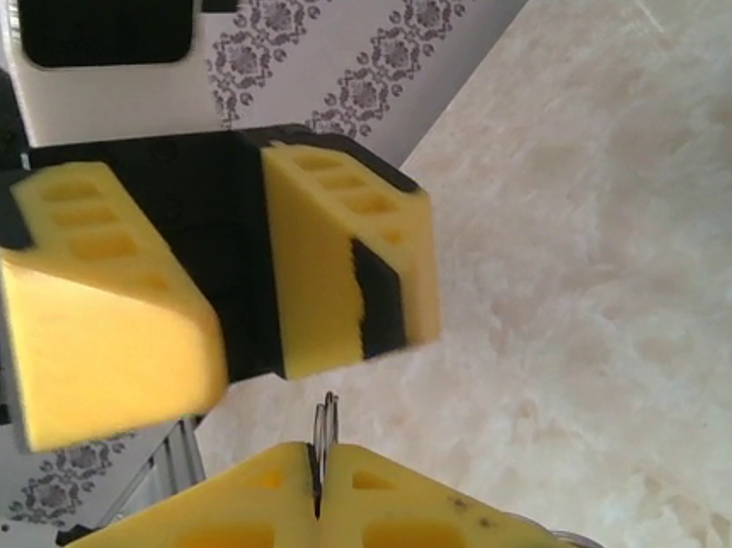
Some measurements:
Of the two, the spot at (176, 536) and the spot at (443, 245), the farther is the spot at (443, 245).
Of the two, the spot at (203, 511) and the spot at (235, 225), the farther is the spot at (235, 225).
Of the two, the spot at (605, 285) and the spot at (402, 48), the farther is the spot at (402, 48).
As the crow flies, the spot at (131, 62) to the spot at (605, 285) is 35.5 centimeters.
The depth of the spot at (131, 62) is 16.2 centimeters.
The segment joining the spot at (176, 536) and the spot at (443, 245) has a length of 54.1 centimeters.
